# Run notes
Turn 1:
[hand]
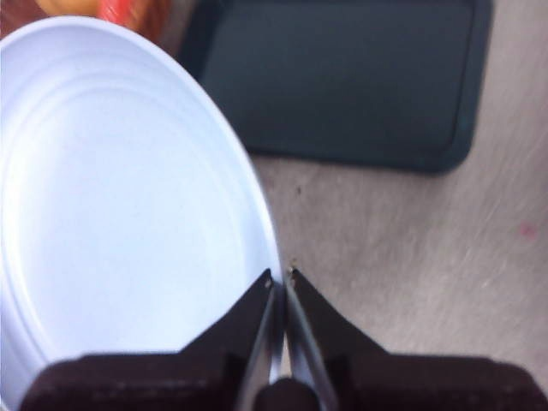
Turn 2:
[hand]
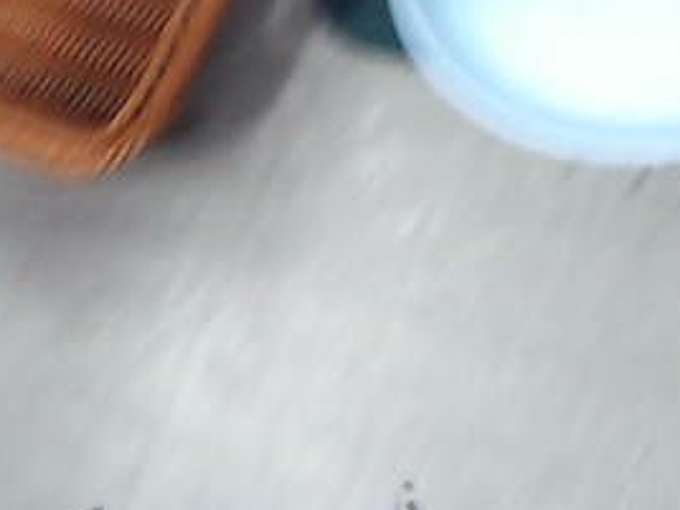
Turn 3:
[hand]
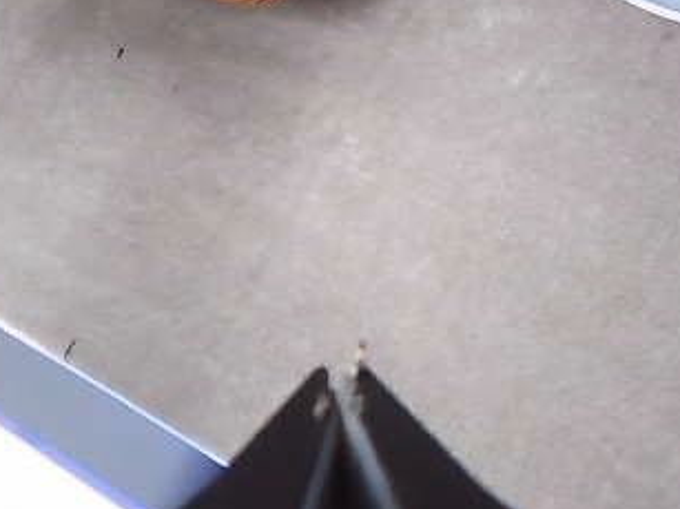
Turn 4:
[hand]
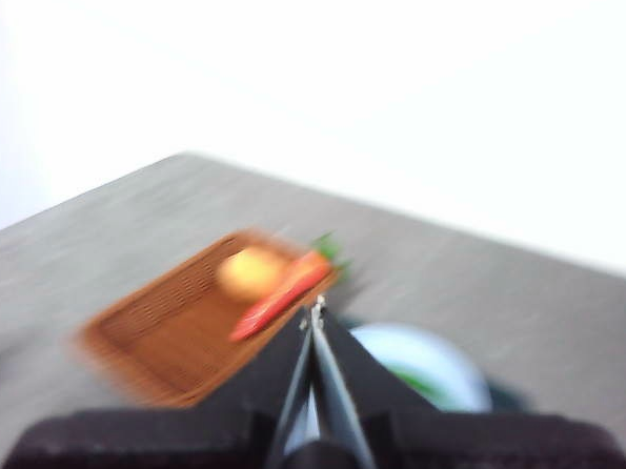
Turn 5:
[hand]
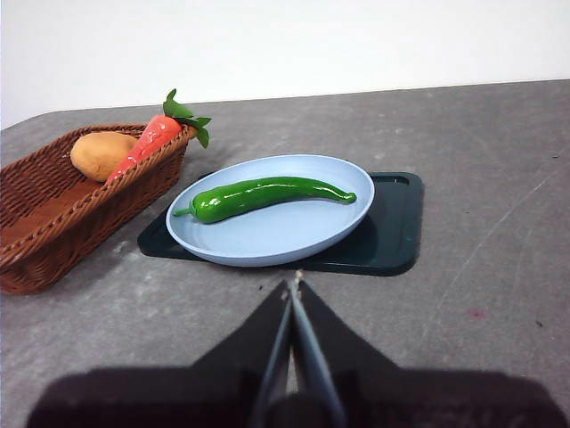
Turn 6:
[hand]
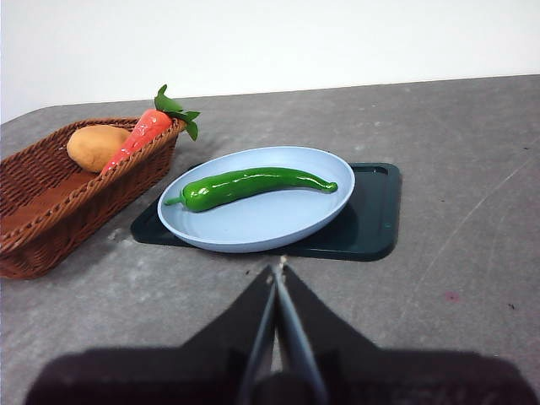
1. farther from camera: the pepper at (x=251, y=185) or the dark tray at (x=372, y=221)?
the pepper
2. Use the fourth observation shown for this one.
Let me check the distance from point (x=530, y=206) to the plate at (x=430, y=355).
13.3 in
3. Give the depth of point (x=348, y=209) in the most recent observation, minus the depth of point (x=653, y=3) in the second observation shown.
-2.5 in
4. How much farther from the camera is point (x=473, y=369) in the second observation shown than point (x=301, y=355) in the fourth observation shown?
12.6 in
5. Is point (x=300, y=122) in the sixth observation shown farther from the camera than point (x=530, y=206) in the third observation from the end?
no
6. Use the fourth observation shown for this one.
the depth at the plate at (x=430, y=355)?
22.2 in
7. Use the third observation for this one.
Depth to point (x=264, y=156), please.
18.8 in
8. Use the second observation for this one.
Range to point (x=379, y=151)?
18.1 in
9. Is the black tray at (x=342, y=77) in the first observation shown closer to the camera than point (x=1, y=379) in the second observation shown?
yes
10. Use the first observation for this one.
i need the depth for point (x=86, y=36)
5.8 in
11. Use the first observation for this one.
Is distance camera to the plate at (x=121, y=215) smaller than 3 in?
no
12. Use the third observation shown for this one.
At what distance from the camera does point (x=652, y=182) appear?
16.3 in
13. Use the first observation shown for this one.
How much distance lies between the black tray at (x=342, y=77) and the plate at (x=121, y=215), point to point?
8.6 in
